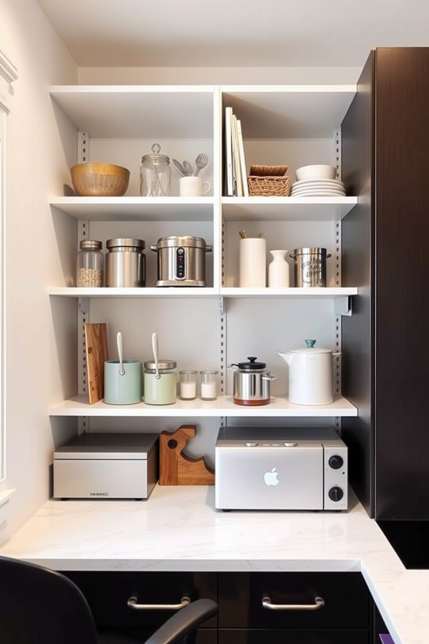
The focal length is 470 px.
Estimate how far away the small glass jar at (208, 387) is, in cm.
176.6
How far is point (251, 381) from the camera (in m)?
1.638
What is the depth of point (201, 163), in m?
1.763
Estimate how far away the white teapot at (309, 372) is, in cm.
162.9
